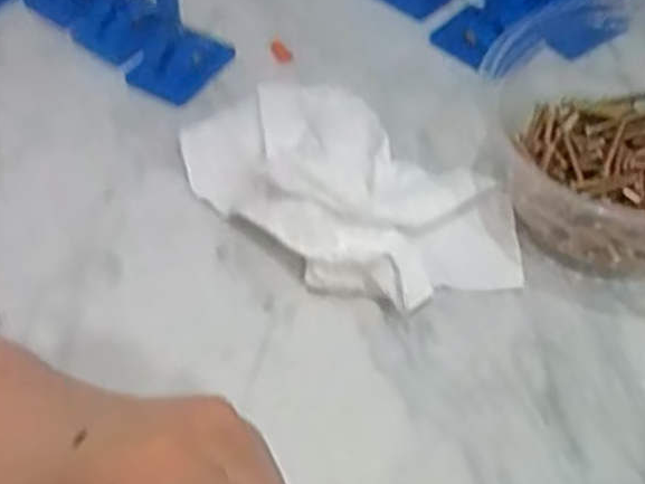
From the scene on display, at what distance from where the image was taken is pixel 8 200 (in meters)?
0.37

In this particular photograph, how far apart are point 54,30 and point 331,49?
13.6 centimetres

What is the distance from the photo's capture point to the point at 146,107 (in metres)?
0.40

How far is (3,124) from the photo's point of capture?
39.6 centimetres

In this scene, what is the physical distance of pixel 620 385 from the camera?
1.024 ft

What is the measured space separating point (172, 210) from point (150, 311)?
0.157ft

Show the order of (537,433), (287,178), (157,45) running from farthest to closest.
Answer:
1. (157,45)
2. (287,178)
3. (537,433)

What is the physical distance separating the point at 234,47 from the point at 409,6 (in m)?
0.09

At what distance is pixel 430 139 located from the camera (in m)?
0.39

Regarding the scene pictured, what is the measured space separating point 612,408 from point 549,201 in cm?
7.8

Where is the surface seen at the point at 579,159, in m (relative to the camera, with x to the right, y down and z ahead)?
(0.102, -0.033, 0.348)

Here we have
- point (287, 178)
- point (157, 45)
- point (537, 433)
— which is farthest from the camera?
point (157, 45)

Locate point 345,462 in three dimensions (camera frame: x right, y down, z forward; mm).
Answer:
(8, 73, 298)

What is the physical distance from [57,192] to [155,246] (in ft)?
0.17

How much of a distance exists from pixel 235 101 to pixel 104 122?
0.193 feet

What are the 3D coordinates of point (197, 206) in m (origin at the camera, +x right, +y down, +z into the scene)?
(-0.051, -0.015, 0.363)

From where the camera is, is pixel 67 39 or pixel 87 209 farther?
pixel 67 39

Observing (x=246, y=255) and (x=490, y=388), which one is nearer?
(x=490, y=388)

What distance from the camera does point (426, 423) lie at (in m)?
0.31

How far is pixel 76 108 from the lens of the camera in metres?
0.40

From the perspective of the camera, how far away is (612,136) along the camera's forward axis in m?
0.35

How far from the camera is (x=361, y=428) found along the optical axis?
306mm

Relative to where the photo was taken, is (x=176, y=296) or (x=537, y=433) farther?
(x=176, y=296)
